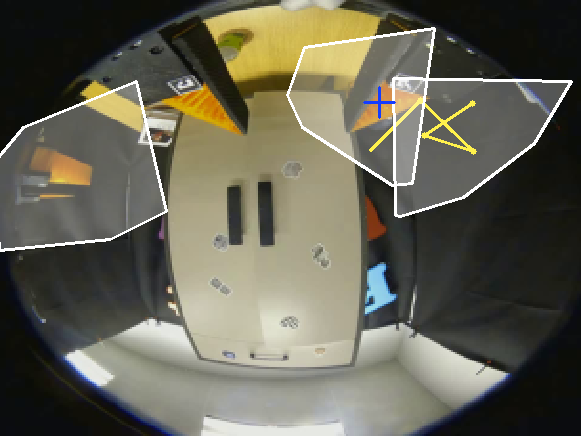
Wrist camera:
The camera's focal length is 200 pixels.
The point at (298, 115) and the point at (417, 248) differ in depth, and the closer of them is the point at (298, 115).
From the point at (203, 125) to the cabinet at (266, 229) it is thirty-eight centimetres.
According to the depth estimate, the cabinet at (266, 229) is forty centimetres from the camera.
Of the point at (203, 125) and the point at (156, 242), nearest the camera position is the point at (203, 125).
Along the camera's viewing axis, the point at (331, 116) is forty-three centimetres out.
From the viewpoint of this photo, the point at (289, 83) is fifty-three centimetres away.
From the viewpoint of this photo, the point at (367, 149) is one hundred six centimetres away.
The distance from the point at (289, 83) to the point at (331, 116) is twenty-eight centimetres.
